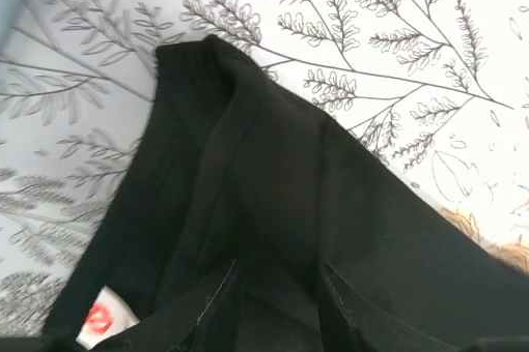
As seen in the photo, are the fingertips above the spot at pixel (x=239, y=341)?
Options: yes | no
yes
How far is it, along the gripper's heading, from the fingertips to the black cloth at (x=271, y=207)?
0.017 m.
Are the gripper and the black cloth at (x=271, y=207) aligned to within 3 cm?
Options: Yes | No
Yes
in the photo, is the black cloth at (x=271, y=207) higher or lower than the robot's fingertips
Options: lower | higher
higher
